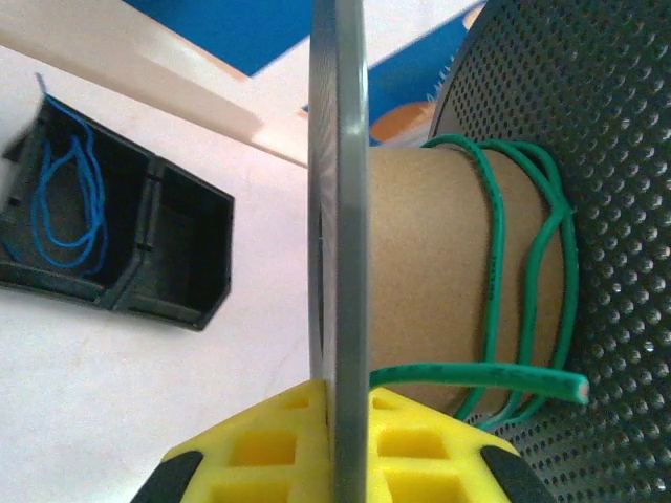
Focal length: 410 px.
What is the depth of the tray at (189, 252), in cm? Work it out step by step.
Physical size ≈ 17.7 cm
Edge pixels: (166, 318), (206, 182)
Size in pixels = √((206 - 166)² + (318 - 182)²) = 142 px
Depth = focal length × physical size / size in pixels = 410 × 17.7 / 142 = 51.1 cm
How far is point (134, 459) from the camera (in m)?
0.43
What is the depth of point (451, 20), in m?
0.58
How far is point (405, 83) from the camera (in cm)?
70.6
